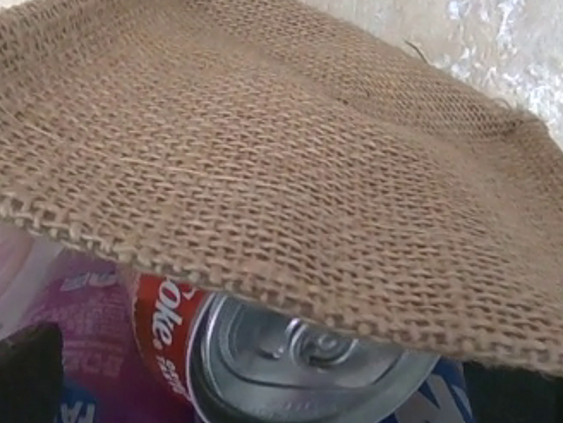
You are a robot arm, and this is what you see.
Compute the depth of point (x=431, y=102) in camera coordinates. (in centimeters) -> 20.6
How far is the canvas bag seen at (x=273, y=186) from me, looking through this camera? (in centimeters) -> 10.1
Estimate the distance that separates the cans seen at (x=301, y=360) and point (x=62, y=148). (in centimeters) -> 5.9
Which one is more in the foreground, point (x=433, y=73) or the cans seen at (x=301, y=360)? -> cans seen at (x=301, y=360)
